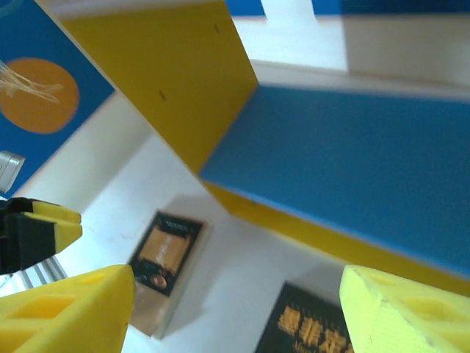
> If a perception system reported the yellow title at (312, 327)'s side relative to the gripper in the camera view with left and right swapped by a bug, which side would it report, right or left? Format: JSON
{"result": "left"}
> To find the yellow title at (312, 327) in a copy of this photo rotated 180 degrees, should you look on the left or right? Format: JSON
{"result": "left"}
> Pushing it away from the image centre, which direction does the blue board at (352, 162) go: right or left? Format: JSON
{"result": "right"}
